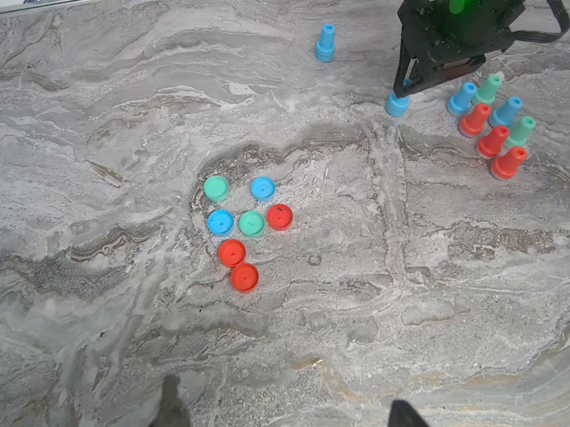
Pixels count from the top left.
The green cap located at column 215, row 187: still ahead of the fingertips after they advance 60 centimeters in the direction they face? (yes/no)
No

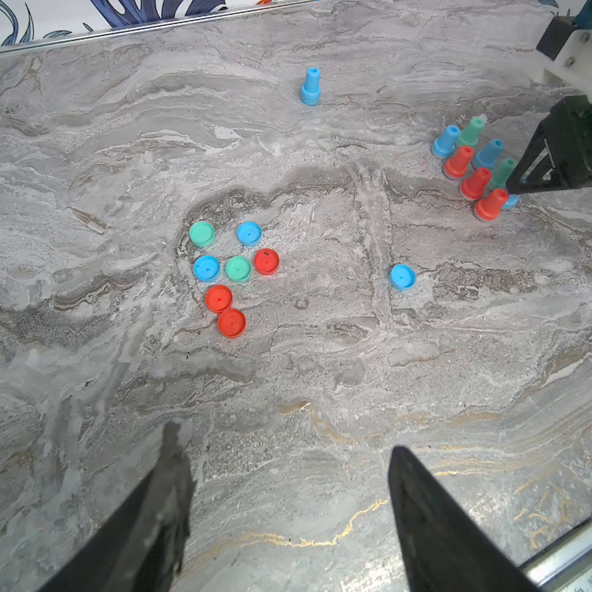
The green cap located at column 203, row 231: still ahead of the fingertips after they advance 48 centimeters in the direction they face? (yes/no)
No

